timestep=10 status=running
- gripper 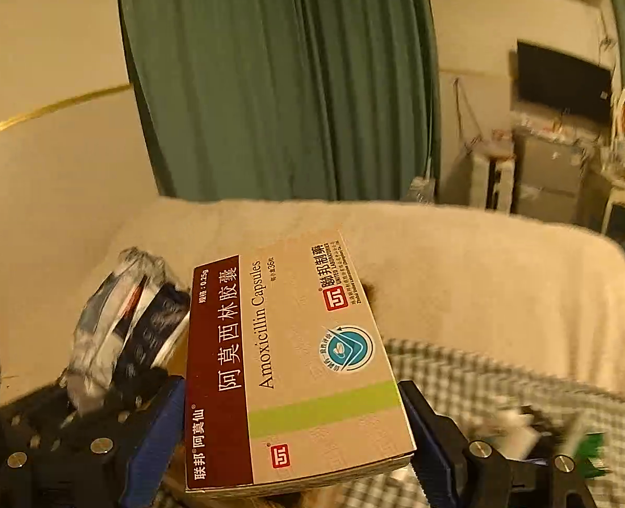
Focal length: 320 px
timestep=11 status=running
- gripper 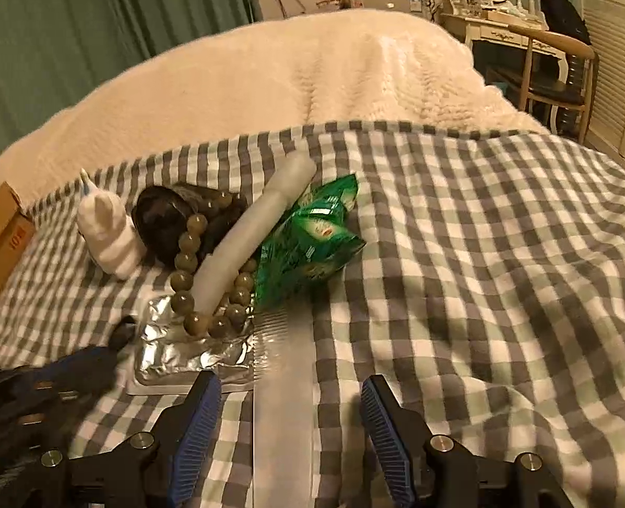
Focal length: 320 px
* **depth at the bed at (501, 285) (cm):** 14.5
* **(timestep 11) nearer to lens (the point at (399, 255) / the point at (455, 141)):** point at (399, 255)
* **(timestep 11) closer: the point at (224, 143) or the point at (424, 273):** point at (424, 273)
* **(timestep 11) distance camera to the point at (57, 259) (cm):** 22.6
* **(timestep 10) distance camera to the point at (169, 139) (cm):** 107.4
